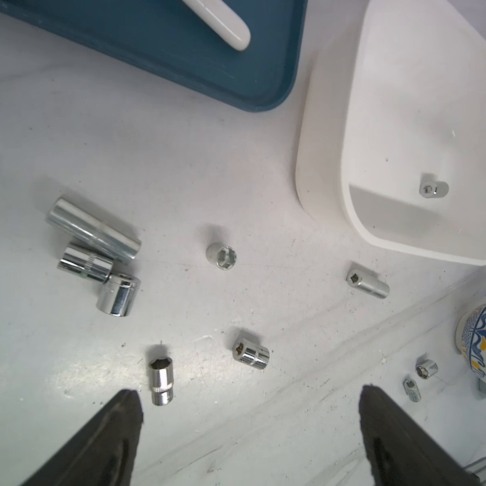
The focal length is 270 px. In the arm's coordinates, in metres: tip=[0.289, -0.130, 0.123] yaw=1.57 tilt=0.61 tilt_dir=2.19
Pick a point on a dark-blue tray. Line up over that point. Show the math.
Dark-blue tray: at (152, 34)
Spot straight below the gripper: (161, 302)
Offset right in the image ≈ -0.001 m
Offset up in the image ≈ 0.156 m
Image right, in the arm's axes = (cos(yaw), sin(yaw)) = (cos(1.57), sin(1.57)) = (0.001, 1.000)
Image up, in the arm's axes = (-sin(yaw), cos(yaw)) = (-1.000, 0.001)
Move = offset right × image right + offset up × image up = -0.001 × (0.001, 1.000) + 0.156 × (-1.000, 0.001) = (-0.156, -0.001) m
New position = tip + move = (0.289, -0.130) + (-0.156, -0.001) = (0.133, -0.131) m
Distance to move = √((-0.156)² + (-0.001)²) = 0.156 m
Already lined up (within 0.02 m)? 0.156 ≥ 0.02, so no
